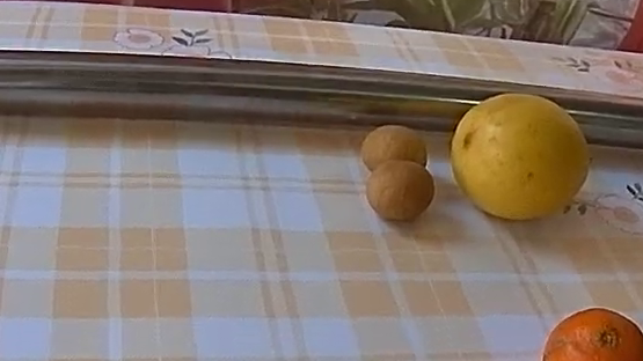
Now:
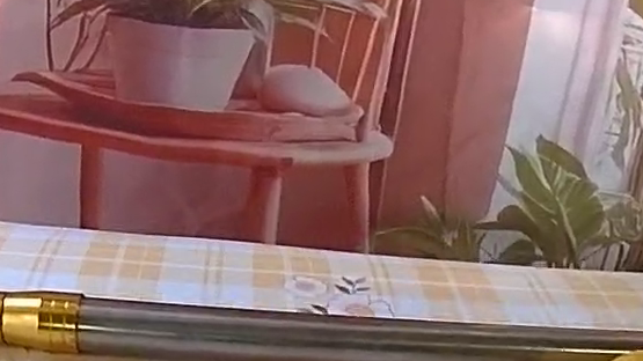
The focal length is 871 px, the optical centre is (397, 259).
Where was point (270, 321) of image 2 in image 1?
[88, 63]
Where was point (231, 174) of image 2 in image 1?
out of view
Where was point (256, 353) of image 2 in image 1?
[71, 100]
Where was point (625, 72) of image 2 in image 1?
out of view
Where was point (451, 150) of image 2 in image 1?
out of view
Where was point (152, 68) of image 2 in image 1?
out of view
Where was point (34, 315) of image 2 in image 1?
out of view
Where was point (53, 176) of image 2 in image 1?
out of view
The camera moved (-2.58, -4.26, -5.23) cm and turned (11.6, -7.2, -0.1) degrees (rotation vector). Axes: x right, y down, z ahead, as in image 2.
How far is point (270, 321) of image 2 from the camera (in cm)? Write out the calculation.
Same point in image 1: (88, 63)
Lens distortion: too large to triangulate
Depth by eye: about 43.9 cm
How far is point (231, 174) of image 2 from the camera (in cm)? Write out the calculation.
Same point in image 1: out of view, so can't triangulate
Depth by eye: about 85.2 cm
